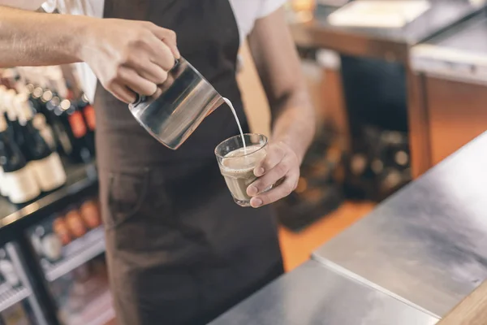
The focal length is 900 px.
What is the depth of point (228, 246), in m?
1.77
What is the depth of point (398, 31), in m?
2.74
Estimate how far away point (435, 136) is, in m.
2.79
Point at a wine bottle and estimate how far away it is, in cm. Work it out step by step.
Position in the image: (39, 149)
Endpoints: (17, 95), (54, 188)
Span in the image = √((54 - 17)² + (188 - 95)²) = 100 px
Actual span ≈ 25.7 cm
Depth = focal length · actual span / span in the image = 900 · 25.7 / 100 = 231.3 cm
